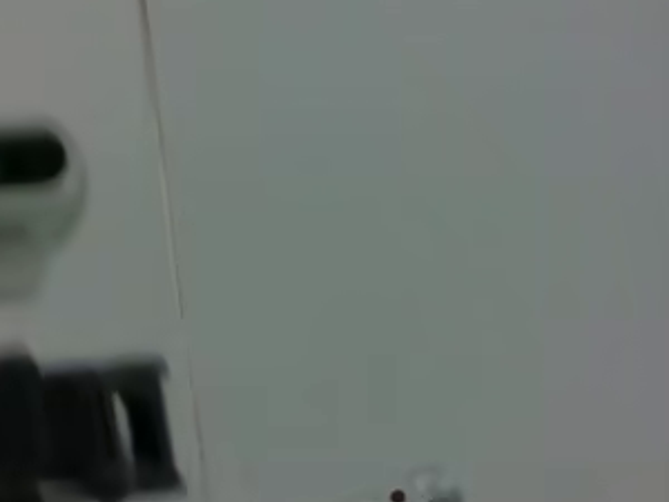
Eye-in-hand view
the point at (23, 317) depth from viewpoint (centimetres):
80.8
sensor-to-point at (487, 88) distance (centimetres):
86.0
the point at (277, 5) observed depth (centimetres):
84.4
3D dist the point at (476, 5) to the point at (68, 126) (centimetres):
26.7
